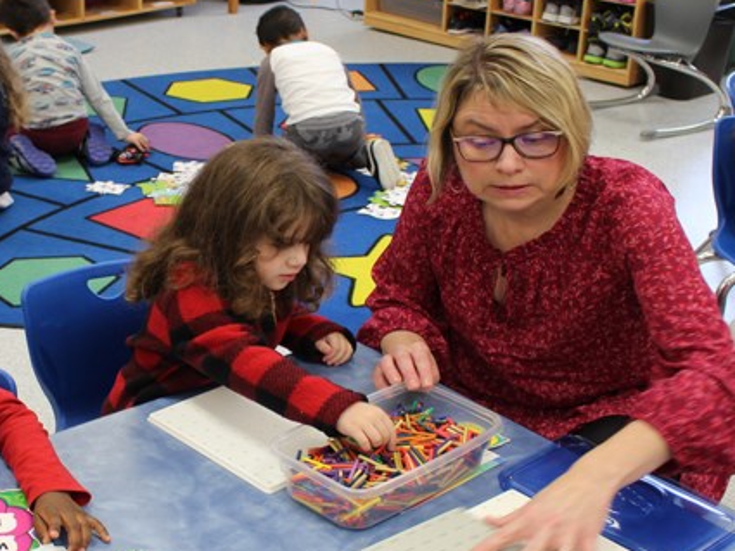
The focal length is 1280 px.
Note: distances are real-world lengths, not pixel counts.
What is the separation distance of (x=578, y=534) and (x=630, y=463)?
6.3 inches

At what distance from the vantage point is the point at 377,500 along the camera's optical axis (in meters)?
1.54

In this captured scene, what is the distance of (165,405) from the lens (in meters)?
1.79

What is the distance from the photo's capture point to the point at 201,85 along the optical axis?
593cm

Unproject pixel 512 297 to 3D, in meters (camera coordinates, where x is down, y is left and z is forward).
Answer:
(0.03, -0.22, 1.98)

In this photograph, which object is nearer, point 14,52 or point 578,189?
point 578,189

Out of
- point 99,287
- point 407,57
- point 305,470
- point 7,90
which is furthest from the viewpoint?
point 407,57

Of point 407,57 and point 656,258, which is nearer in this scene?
point 656,258

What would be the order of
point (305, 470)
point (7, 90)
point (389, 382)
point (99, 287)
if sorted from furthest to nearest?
point (7, 90), point (99, 287), point (389, 382), point (305, 470)

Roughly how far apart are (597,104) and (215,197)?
4.09 m

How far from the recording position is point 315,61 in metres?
4.73

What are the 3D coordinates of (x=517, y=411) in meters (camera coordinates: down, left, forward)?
(0.22, -0.23, 2.05)

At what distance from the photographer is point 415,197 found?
209 cm

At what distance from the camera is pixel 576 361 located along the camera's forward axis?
2.01 metres

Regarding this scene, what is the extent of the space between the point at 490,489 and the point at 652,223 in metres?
0.49

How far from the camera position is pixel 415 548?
4.69 ft

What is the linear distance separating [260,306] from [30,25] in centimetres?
326

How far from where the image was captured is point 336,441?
5.45ft

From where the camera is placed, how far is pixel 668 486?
65.0 inches

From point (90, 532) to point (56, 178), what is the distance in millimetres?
3489

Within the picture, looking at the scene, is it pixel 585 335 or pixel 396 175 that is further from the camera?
pixel 396 175

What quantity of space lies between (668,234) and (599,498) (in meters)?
0.55

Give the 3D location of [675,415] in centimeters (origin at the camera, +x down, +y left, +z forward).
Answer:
(17, -37, 160)
